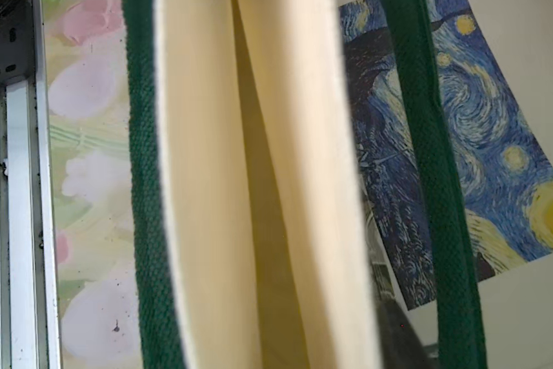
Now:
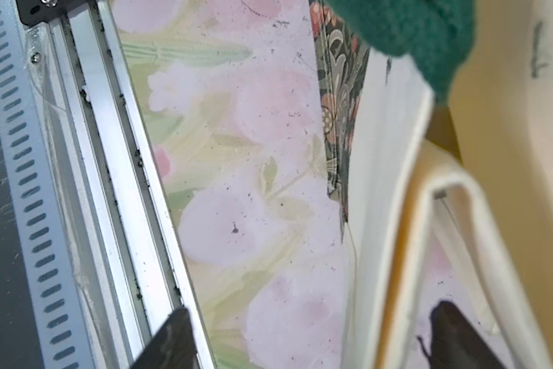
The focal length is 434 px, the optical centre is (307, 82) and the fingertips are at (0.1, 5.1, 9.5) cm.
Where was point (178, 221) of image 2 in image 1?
[63, 311]
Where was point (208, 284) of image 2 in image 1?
out of view
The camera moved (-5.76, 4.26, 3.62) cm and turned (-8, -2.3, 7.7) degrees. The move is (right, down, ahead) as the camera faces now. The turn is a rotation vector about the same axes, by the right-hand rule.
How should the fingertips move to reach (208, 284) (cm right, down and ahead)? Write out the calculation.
Match in image 1: out of view, so can't triangulate
Depth ≈ 32.4 cm
Right of the camera ≈ -7.4 cm
Down from the camera ≈ 14.0 cm
Offset = (right, down, depth) - fingertips = (-7.4, 14.0, 32.4) - (0.1, 5.1, 9.5) = (-7.5, 8.9, 22.9) cm
Is that point where the fingertips would close? no
